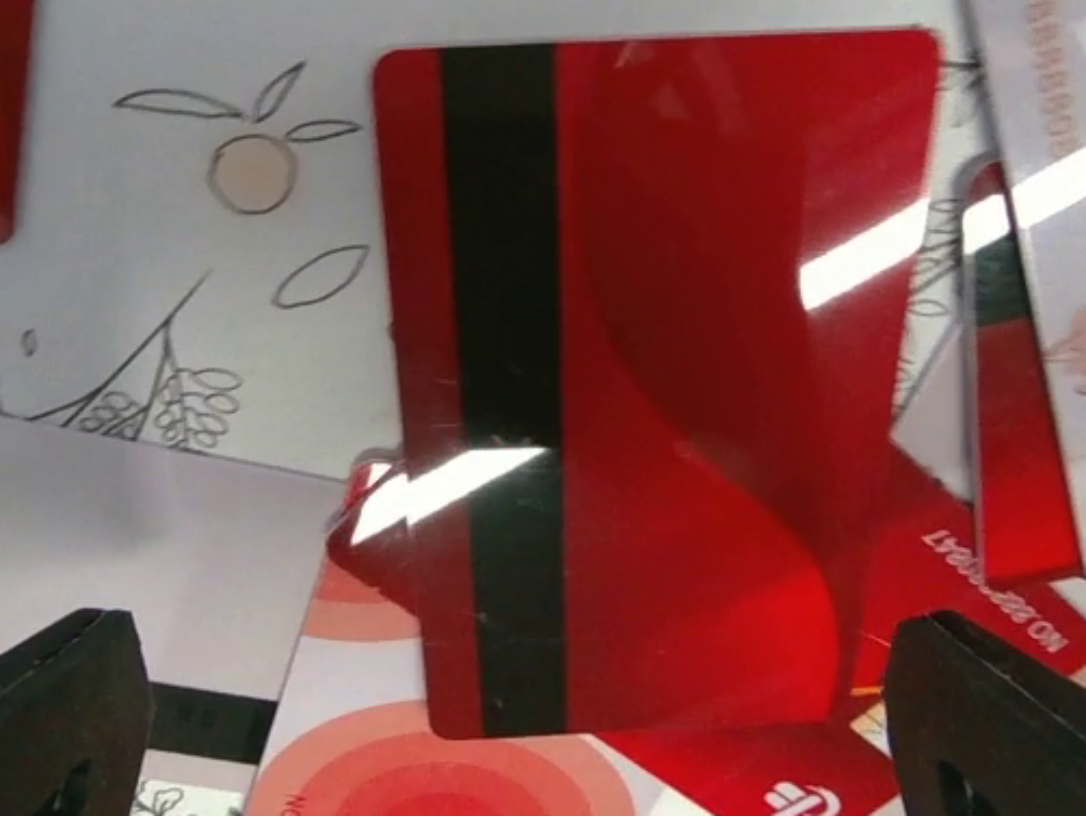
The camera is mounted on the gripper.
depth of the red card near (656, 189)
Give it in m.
0.094 m

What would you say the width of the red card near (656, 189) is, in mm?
54 mm

